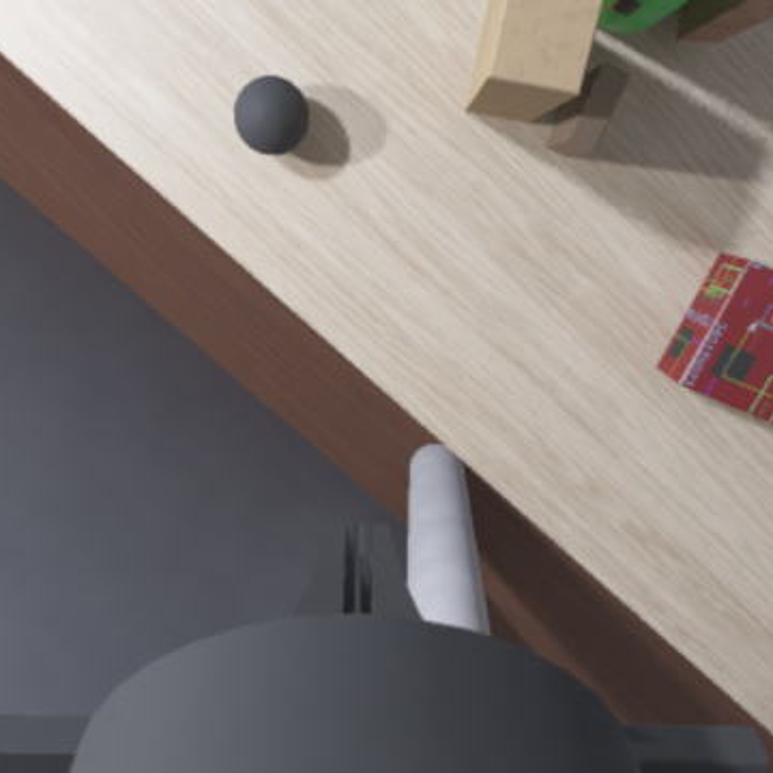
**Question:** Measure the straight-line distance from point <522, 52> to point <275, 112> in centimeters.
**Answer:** 14.2

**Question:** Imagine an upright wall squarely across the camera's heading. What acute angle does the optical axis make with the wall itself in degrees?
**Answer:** 16

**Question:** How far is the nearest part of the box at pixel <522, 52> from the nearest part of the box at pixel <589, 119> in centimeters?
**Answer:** 1.4

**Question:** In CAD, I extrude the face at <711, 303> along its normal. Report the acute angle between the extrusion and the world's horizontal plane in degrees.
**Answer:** 1

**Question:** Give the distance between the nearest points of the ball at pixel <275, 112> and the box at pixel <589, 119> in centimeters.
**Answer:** 12.6

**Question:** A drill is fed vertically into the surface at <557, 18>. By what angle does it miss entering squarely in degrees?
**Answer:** 0

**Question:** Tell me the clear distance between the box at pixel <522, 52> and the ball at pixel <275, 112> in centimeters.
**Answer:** 8.1

